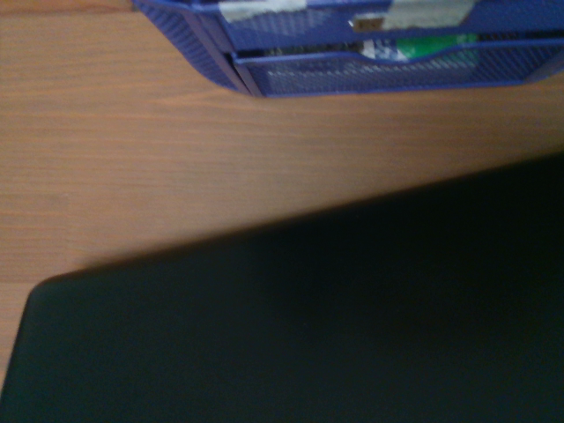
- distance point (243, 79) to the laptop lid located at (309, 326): 11.1 cm
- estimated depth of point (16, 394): 23.2 cm
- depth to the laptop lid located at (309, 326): 21.7 cm
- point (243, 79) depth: 23.8 cm
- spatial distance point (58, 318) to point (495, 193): 20.3 cm
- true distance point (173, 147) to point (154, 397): 12.3 cm
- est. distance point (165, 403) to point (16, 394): 7.0 cm
